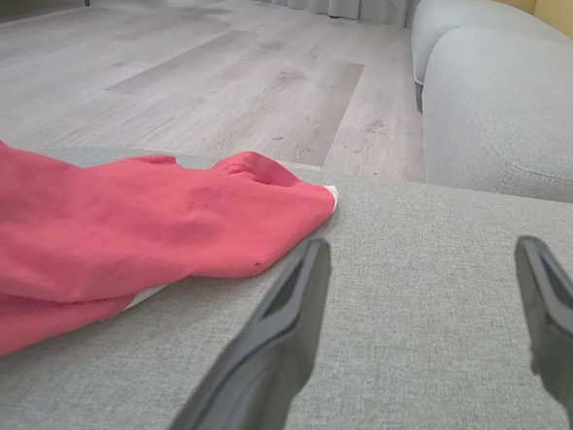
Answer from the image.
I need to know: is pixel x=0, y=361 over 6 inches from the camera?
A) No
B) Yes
B)
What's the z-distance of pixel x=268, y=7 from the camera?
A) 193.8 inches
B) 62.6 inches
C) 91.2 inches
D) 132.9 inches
D)
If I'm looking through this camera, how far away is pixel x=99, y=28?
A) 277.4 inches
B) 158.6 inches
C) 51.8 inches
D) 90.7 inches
D)
